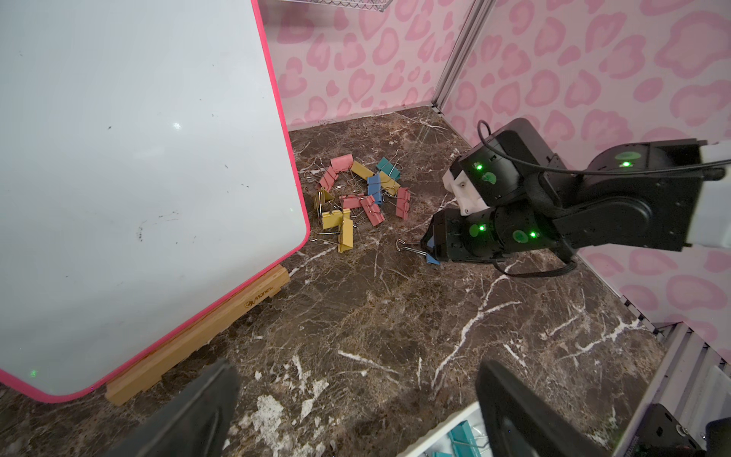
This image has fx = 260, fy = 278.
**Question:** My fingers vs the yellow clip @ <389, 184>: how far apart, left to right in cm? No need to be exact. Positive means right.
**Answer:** 6

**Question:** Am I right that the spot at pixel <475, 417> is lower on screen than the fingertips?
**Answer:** yes

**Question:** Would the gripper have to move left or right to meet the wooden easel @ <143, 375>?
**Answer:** left

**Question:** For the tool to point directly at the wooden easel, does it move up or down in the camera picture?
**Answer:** down

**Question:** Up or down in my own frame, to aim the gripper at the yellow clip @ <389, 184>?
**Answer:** down

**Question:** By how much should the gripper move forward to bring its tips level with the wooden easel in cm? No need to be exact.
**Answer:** 9

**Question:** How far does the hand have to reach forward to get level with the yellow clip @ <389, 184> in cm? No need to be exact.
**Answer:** 43

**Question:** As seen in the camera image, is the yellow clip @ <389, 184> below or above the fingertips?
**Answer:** above

